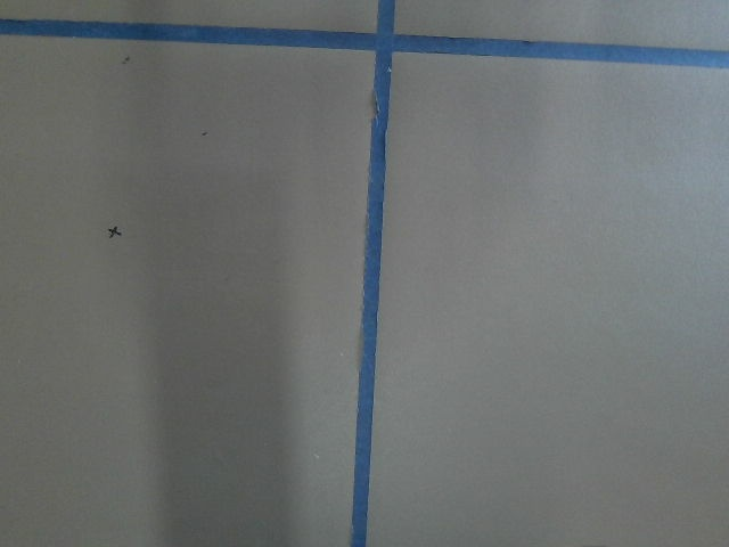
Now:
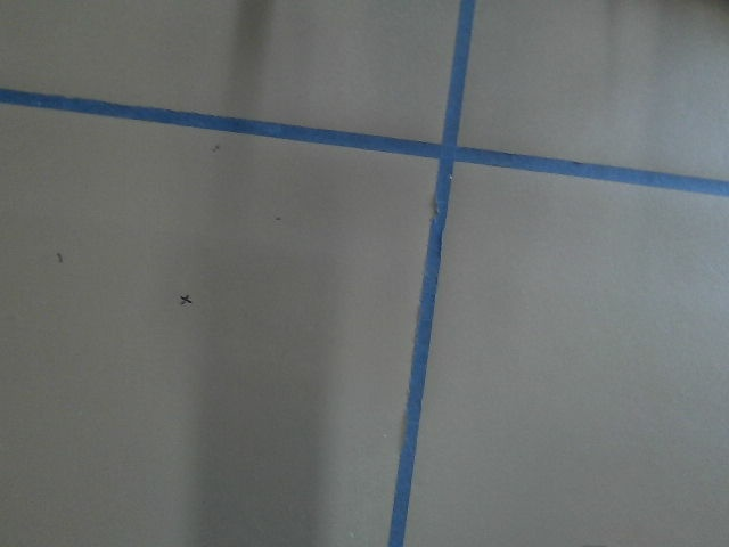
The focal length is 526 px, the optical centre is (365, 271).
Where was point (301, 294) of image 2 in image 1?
[238, 214]
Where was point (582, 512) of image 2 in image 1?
[550, 413]
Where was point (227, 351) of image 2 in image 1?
[167, 282]
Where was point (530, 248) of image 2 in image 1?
[481, 143]
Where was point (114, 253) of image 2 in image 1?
[31, 188]
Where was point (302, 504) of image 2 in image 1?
[264, 431]
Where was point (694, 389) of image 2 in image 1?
[661, 278]
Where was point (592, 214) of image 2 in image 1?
[547, 99]
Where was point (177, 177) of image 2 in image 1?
[87, 96]
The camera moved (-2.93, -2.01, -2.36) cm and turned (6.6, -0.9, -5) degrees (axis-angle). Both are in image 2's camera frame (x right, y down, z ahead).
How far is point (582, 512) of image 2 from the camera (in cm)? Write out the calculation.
Match in image 1: (550, 413)
Lens distortion: small
Without the rotation = (550, 413) rotated by (-6.6, 0.9, 5) degrees = (551, 498)
Disparity in x = 551 − 582 = -31 px
Pixels from centre = 551 − 365 = 186 px
Depth = (focal length × move right − pixels from centre × move ahead) ÷ disparity = (526 × (-2.93) − 186 × (-2.36)) ÷ (-31) = (-1541.18 − (-438.96)) ÷ (-31) = -1102.22 ÷ (-31) = 35.6 cm
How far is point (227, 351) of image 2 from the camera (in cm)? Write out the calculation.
Match in image 1: (167, 282)
Lens distortion: small
Without the rotation = (167, 282) rotated by (-6.6, 0.9, 5) degrees = (172, 326)
Disparity in x = 172 − 227 = -55 px
Pixels from centre = 172 − 365 = -193 px
Depth = (focal length × move right − pixels from centre × move ahead) ÷ disparity = (526 × (-2.93) − (-193) × (-2.36)) ÷ (-55) = (-1541.18 − 455.48) ÷ (-55) = -1996.66 ÷ (-55) = 36.3 cm
